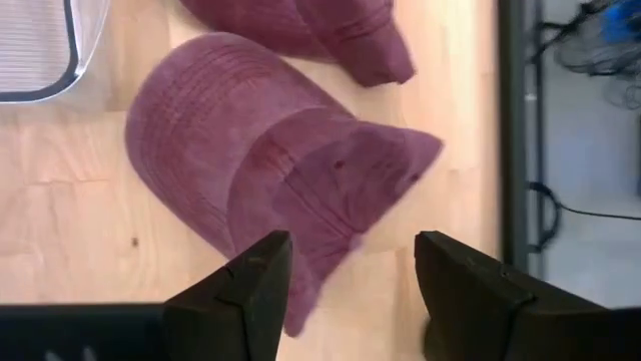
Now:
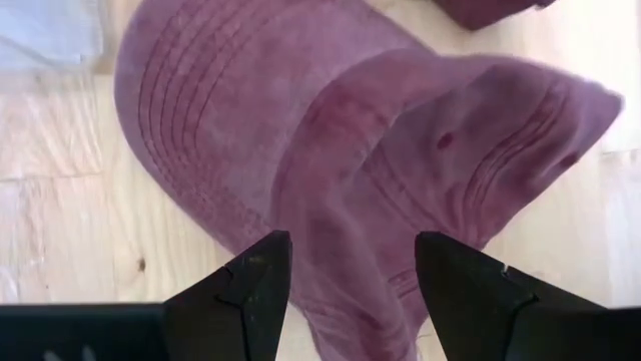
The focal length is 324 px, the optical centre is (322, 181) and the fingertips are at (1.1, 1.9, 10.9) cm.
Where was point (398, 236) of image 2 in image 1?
[311, 224]
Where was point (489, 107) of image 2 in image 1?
[361, 148]
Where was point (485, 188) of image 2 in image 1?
[368, 193]
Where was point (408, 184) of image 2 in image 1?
[317, 190]
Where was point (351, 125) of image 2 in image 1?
[274, 161]
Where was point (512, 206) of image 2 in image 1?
[384, 204]
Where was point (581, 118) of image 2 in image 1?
[414, 155]
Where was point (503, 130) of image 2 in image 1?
[369, 161]
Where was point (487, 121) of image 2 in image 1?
[361, 155]
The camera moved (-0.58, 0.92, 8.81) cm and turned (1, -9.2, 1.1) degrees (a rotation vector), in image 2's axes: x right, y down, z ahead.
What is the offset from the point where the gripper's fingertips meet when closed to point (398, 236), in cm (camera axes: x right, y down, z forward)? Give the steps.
Same point in image 1: (311, 224)
Lens distortion: small
Without the rotation = (311, 224) rotated by (-1, 9.2, -1.1) degrees = (364, 230)
Disparity in x = 364 - 398 = -34 px
Pixels from centre = 364 - 322 = 42 px
Depth = (focal length * move right - pixels from centre * move ahead) / disparity = (324 * (-0.58) - 42 * 8.81) / (-34) = (-187.92 - 370.02) / (-34) = -557.94 / (-34) = 16.4 cm
Right of the camera = (x - centre x) * depth / focal length = (398 - 322) * 16.4 / 324 = 3.8 cm
Down from the camera = (y - centre y) * depth / focal length = (236 - 181) * 16.4 / 324 = 2.8 cm
Offset = (right, down, depth) - fingertips = (3.8, 2.8, 16.4) - (1.1, 1.9, 10.9) = (2.7, 0.9, 5.5) cm
Would the fingertips close on that exact spot? no
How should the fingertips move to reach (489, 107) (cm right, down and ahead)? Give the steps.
Same point in image 1: (361, 148)
Lens distortion: small
Without the rotation = (361, 148) rotated by (-1, 9.2, -1.1) degrees = (415, 151)
Disparity in x = 415 - 489 = -74 px
Pixels from centre = 415 - 322 = 93 px
Depth = (focal length * move right - pixels from centre * move ahead) / disparity = (324 * (-0.58) - 93 * 8.81) / (-74) = (-187.92 - 819.33) / (-74) = -1007.25 / (-74) = 13.6 cm
Right of the camera = (x - centre x) * depth / focal length = (489 - 322) * 13.6 / 324 = 7.0 cm
Down from the camera = (y - centre y) * depth / focal length = (107 - 181) * 13.6 / 324 = -3.1 cm
Offset = (right, down, depth) - fingertips = (7.0, -3.1, 13.6) - (1.1, 1.9, 10.9) = (5.9, -5.0, 2.7) cm
Would the fingertips close on that exact spot? no
